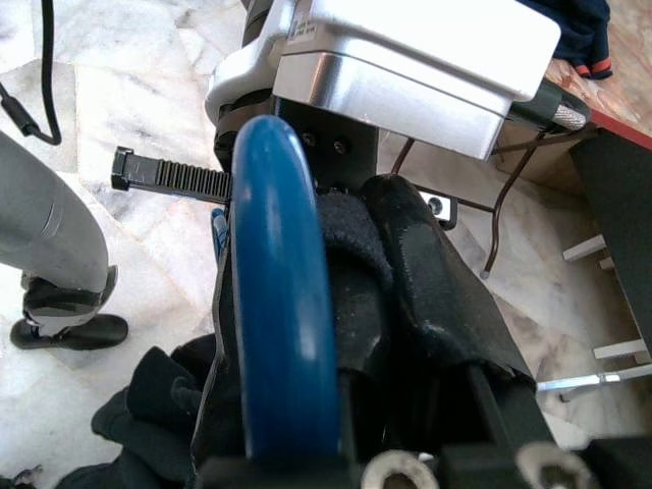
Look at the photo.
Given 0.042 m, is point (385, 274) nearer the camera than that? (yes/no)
No

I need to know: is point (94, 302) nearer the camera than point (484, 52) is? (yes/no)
No

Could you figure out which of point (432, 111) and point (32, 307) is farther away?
point (32, 307)

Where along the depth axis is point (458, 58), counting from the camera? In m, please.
0.070

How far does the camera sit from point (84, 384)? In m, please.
0.750

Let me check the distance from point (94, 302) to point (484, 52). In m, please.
0.535

